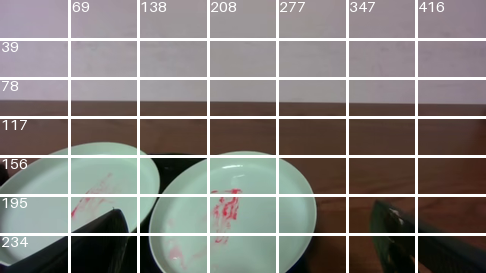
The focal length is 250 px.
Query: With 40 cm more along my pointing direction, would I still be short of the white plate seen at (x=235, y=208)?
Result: nope
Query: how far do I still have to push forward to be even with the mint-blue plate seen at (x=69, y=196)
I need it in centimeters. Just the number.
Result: 17.3
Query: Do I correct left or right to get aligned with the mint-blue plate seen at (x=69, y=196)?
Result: left
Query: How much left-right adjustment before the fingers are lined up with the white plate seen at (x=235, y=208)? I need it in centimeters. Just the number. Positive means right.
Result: -0.7
